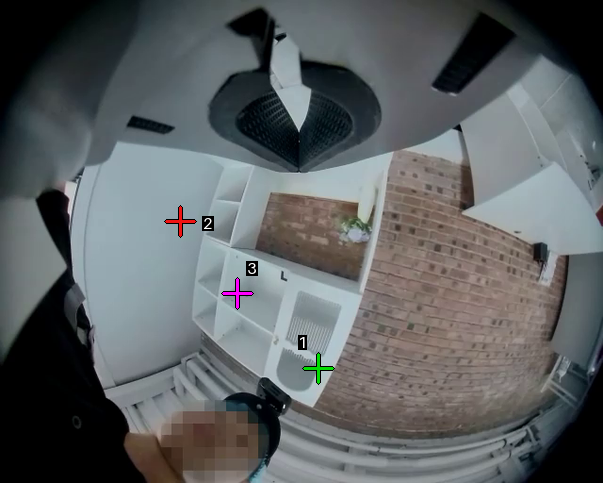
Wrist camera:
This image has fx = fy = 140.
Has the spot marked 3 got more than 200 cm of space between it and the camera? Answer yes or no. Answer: no
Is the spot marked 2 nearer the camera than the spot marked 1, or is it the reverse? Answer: the spot marked 1
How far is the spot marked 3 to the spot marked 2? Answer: 77.3 cm
